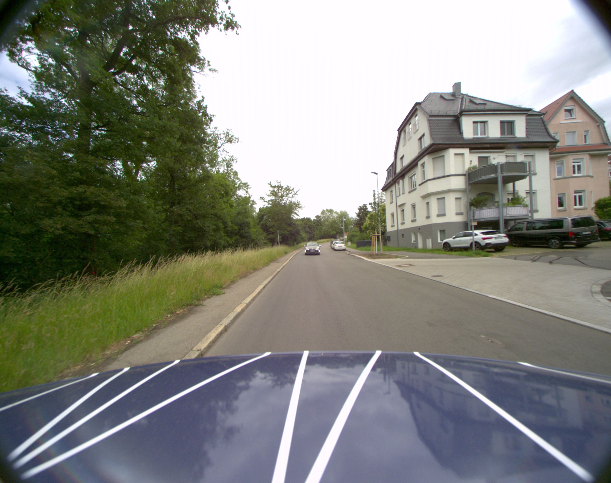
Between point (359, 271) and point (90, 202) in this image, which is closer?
point (90, 202)

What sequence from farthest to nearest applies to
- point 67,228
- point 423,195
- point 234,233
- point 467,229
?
1. point 234,233
2. point 423,195
3. point 467,229
4. point 67,228

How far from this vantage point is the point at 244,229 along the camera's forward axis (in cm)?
2907

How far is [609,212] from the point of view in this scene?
16096 millimetres

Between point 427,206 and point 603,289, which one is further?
point 427,206

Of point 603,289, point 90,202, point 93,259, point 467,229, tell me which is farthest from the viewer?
point 467,229

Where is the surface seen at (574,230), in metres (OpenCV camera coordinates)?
(15.83, -0.80, 12.68)

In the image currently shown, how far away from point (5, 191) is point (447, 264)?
18.2m

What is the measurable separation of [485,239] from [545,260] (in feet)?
11.7

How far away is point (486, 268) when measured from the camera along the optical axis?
9603 mm

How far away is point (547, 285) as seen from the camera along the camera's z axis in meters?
6.44

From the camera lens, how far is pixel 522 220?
17.8m

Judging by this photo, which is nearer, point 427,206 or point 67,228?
point 67,228

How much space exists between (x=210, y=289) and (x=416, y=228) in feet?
73.2

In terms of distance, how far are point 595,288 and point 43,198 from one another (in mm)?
16541

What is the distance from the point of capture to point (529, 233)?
1481cm

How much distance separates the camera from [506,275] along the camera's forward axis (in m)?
7.95

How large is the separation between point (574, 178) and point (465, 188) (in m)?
14.9

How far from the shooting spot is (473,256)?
13.0 metres

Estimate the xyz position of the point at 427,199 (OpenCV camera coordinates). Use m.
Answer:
(11.55, -4.25, 20.51)

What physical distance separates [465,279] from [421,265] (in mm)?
3887

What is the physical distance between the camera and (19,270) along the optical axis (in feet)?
23.6

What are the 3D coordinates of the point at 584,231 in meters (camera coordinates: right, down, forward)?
(16.33, -0.75, 12.59)
